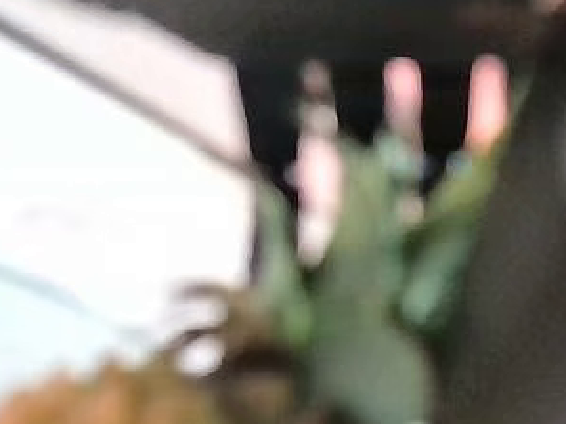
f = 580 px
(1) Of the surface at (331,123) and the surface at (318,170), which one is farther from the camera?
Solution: the surface at (318,170)
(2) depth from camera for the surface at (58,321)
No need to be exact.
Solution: 23 cm
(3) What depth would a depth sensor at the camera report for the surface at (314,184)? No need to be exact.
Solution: 14 cm
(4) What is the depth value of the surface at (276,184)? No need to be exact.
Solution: 13 cm
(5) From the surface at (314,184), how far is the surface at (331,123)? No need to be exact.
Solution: 2 cm
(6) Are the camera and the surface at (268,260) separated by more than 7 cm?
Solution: yes
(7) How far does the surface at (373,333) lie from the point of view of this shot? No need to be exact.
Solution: 10 cm
